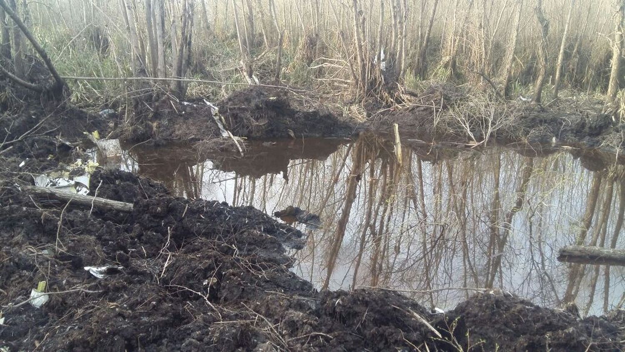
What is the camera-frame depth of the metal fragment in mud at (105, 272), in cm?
361.1
